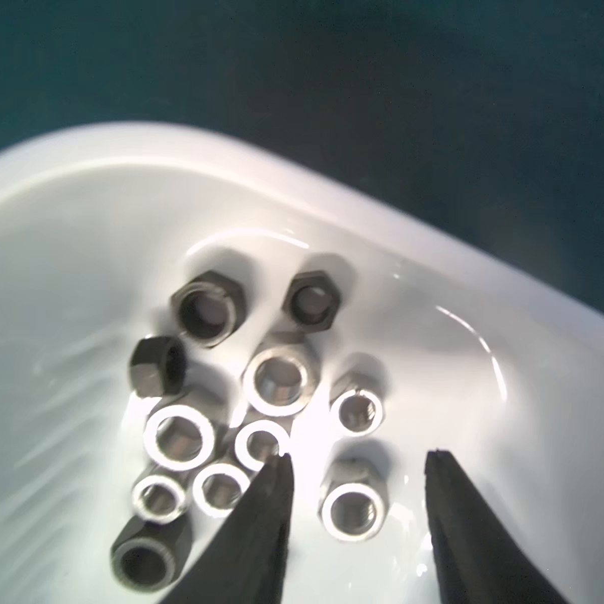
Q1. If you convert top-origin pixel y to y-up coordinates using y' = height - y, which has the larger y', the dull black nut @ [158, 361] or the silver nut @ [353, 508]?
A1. The dull black nut.

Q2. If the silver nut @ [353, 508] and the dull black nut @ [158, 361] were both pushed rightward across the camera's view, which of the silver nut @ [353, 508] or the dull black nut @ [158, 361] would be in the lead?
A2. The silver nut.

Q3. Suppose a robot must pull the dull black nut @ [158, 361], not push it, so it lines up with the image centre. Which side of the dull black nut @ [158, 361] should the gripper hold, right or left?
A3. Right.

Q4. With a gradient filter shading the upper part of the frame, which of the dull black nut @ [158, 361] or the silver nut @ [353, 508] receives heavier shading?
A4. The dull black nut.

